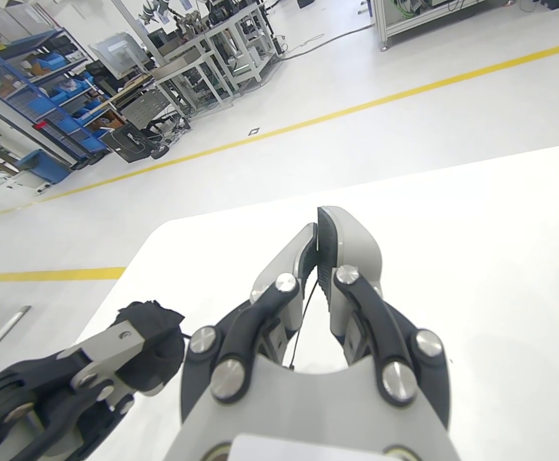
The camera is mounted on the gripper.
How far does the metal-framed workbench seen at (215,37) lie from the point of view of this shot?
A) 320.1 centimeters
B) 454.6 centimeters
A
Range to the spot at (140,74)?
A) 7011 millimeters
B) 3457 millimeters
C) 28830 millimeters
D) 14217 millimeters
B
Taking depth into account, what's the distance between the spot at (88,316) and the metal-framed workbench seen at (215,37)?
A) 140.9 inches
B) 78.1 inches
A
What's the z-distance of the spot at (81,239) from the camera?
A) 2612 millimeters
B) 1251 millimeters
A
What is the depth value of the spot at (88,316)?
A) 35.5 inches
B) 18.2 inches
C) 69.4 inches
C
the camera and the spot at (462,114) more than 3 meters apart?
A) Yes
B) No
B
